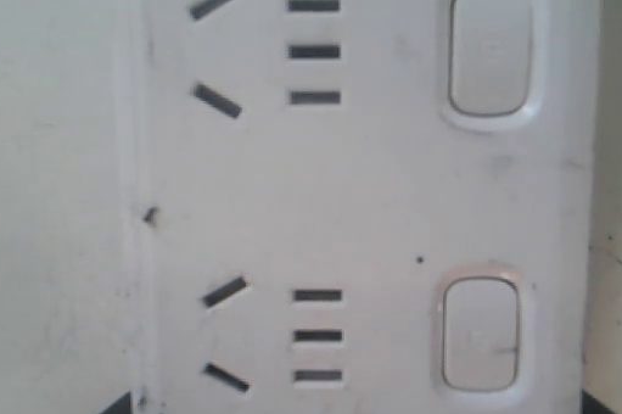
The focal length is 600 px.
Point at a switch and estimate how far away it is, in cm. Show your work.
Location: (480, 306)
Edges: (480, 390), (482, 278)
Apparent size = √((482 - 480)² + (390 - 278)²) = 112 px
Actual size ≈ 1.5 cm
Depth = focal length × actual size / apparent size = 600 × 1.5 / 112 = 8.0 cm
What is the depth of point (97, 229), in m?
0.112
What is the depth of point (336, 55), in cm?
7.4
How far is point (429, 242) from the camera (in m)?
0.077
